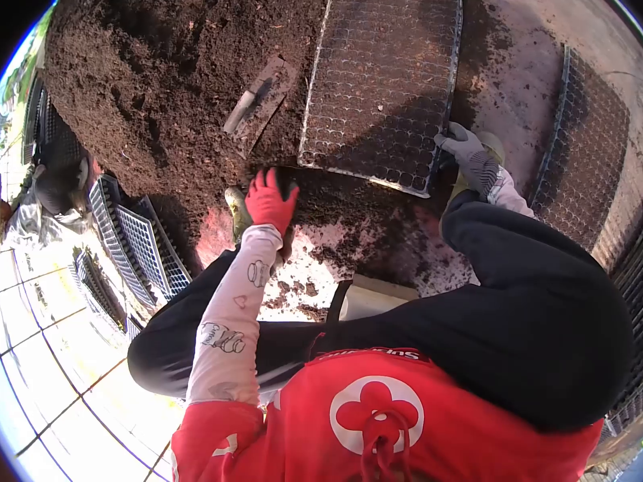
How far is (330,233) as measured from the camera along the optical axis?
0.587m

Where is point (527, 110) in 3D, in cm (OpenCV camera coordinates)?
(42.7, -29.0, 32.5)

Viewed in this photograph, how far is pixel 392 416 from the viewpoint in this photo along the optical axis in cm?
15.6

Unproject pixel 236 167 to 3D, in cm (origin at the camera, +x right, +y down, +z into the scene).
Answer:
(-21.3, -18.6, 57.4)

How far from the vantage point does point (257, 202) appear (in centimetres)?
48.4

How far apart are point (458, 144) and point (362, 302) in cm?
33.6

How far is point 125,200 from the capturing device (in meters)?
0.682

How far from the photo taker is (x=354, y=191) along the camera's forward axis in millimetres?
498

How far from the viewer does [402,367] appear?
0.606 feet

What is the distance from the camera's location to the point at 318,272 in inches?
25.15

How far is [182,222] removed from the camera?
0.689 meters

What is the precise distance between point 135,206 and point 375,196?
0.777m

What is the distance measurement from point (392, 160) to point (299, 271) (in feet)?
1.235

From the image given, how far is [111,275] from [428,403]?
1728 mm

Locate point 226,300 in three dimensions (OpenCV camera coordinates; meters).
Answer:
(-0.135, 0.082, 0.324)

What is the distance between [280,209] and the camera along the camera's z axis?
0.475 metres

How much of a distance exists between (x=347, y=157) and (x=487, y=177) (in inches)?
10.55
